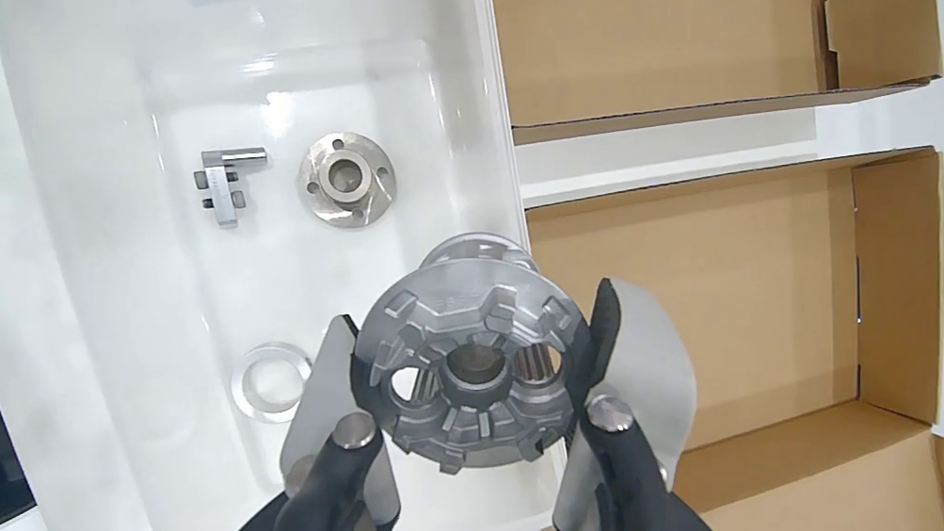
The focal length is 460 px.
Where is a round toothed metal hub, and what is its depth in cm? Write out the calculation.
Location: (456, 373)
Edges: (399, 282), (551, 443)
Size in the image = √((551 − 399)² + (443 − 282)²) = 221 px
True size ≈ 5.7 cm
Distance = focal length × true size ÷ size in the image = 460 × 5.7 ÷ 221 = 11.9 cm
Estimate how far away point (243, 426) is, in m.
0.288
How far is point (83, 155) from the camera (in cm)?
20.8
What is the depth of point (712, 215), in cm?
33.8
